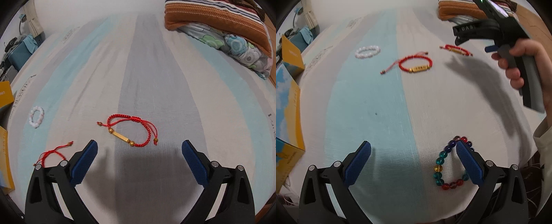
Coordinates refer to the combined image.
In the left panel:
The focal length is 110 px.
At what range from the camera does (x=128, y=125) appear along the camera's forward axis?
16.7 centimetres

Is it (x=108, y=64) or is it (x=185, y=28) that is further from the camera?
(x=185, y=28)

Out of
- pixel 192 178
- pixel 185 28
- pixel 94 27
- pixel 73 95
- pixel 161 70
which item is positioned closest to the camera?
pixel 192 178

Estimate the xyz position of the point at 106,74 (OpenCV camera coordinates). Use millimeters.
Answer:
(-85, -94, 242)

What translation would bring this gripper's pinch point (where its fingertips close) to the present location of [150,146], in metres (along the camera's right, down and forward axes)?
(0.013, 0.013, 0.021)

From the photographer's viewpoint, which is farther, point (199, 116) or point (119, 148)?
point (199, 116)

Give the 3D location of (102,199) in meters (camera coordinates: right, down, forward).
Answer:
(-0.056, 0.126, 0.107)

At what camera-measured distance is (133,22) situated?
1.646ft

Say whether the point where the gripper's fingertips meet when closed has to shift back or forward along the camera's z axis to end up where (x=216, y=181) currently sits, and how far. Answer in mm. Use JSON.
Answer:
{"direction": "back", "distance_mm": 84}

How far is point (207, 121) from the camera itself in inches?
6.70

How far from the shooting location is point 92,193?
0.110 m

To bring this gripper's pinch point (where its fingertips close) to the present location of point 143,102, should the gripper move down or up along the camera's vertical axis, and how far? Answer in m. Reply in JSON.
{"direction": "up", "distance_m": 0.054}

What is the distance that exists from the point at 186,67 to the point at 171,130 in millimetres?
199

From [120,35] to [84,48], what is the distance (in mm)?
179

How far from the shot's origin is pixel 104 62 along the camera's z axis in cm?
27.7

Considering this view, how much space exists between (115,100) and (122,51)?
0.218 meters

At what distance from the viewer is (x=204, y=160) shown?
0.233 ft

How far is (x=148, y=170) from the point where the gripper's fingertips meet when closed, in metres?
0.047

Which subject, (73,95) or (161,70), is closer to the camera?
(73,95)

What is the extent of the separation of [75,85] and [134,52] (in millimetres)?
207

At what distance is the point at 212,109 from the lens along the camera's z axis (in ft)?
0.604

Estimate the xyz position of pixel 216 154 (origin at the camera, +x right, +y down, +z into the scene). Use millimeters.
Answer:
(130, 73, 138)

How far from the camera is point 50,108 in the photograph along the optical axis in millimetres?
190

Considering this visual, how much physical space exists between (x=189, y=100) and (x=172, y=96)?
0.037 metres

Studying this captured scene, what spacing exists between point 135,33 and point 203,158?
55.4cm

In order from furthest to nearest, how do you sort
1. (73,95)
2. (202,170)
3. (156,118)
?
(73,95), (156,118), (202,170)

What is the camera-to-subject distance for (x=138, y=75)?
23.5cm
